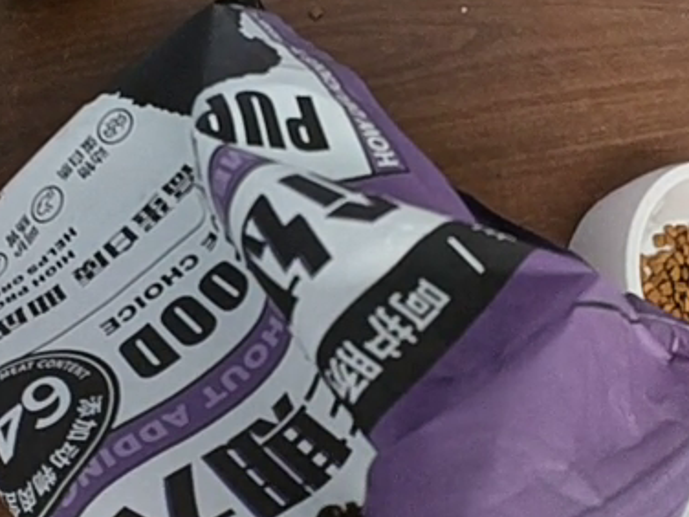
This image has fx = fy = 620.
So how far away from us is point [233, 510] in this picture? Give it in cm. Reply in plain English. The depth is 12.2 centimeters.
Between point [559, 19] and point [169, 263], which is nearer the lens? Reply in plain English. It looks like point [169, 263] is nearer.
please estimate depth for point [85, 385]
Give it in cm. Reply in plain English. The camera is 15.0 centimeters from point [85, 385].
